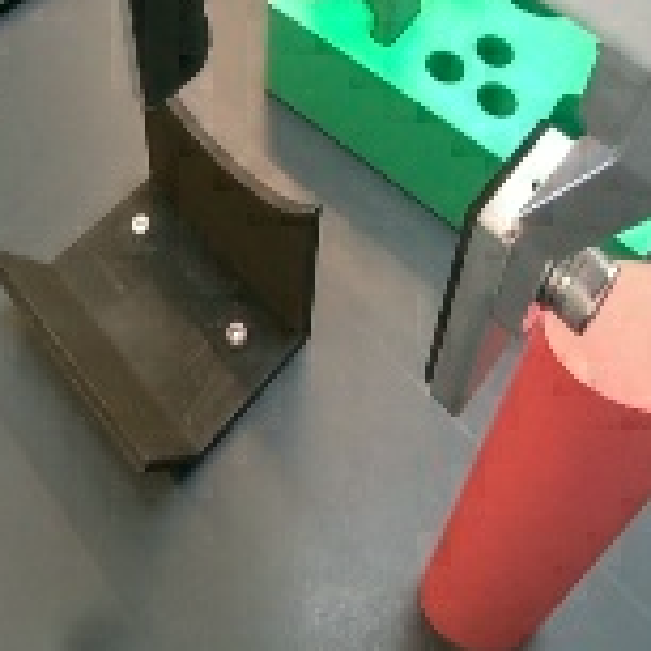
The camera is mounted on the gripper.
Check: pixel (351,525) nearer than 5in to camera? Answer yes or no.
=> no
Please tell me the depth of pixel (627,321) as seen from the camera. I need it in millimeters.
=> Depth: 173mm.
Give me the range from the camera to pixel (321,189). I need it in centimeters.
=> 39.2cm from the camera.
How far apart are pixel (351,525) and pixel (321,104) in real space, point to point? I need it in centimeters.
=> Just about 19.7cm.
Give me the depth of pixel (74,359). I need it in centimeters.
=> About 28.6cm from the camera.
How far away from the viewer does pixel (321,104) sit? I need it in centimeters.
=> 40.3cm from the camera.
